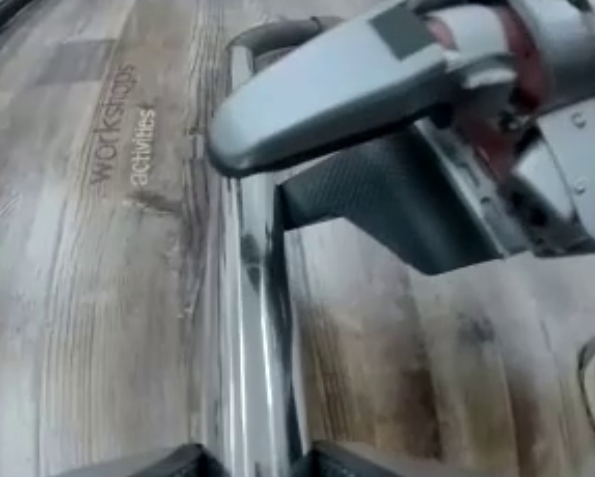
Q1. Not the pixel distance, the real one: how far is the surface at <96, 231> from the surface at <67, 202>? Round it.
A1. about 0.04 metres

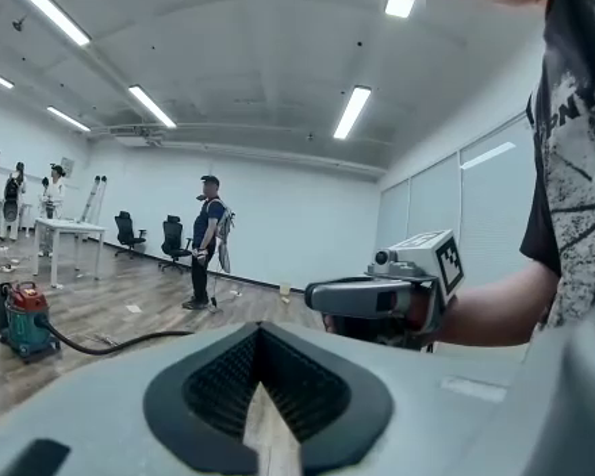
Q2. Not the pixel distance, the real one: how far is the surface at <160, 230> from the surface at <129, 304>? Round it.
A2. about 2.84 metres

